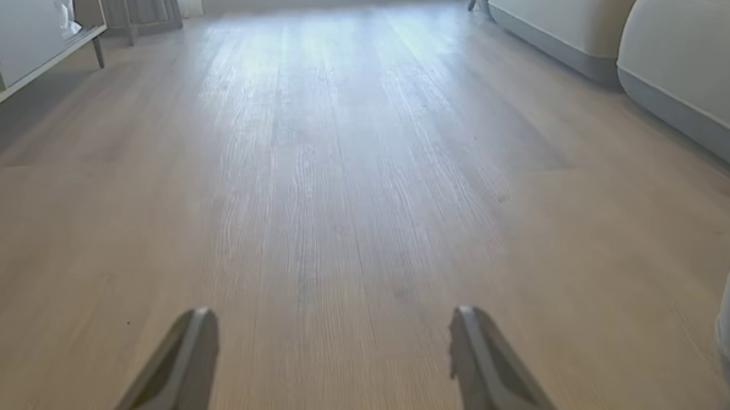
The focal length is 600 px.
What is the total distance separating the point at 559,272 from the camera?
101.2cm

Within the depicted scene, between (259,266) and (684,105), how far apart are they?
1031 mm

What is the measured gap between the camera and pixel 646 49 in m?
1.542

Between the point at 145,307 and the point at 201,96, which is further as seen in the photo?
the point at 201,96

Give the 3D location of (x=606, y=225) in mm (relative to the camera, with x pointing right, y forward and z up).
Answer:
(453, 1138, -41)

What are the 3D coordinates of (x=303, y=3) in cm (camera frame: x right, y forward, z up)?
(-35.3, 344.3, 112.4)

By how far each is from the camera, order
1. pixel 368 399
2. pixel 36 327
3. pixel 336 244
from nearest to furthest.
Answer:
pixel 368 399, pixel 36 327, pixel 336 244

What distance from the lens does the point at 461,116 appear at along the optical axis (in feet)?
5.597

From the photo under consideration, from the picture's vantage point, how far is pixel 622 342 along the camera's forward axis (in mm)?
848

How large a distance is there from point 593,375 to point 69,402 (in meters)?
0.714

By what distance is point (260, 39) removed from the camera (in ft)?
8.922

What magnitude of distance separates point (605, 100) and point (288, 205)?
3.369 ft

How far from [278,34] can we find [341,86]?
2.969 feet

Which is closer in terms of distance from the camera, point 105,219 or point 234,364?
point 234,364

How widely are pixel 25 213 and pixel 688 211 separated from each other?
139.5 cm

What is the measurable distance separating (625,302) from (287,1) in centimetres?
293.1

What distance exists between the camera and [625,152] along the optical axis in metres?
1.432

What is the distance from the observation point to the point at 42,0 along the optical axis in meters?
1.835

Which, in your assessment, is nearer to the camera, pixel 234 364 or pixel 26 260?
pixel 234 364

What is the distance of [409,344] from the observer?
867 mm

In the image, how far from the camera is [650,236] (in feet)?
3.607

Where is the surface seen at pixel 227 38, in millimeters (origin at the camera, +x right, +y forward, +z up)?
(-638, 2806, 761)

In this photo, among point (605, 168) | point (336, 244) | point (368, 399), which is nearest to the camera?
point (368, 399)
